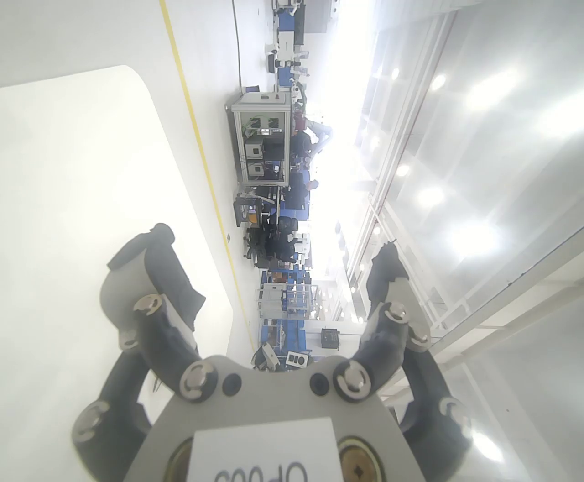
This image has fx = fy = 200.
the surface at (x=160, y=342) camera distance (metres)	0.07
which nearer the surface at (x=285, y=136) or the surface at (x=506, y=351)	surface at (x=285, y=136)
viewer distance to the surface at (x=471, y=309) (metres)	4.26
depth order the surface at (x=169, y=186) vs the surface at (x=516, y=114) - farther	surface at (x=516, y=114)
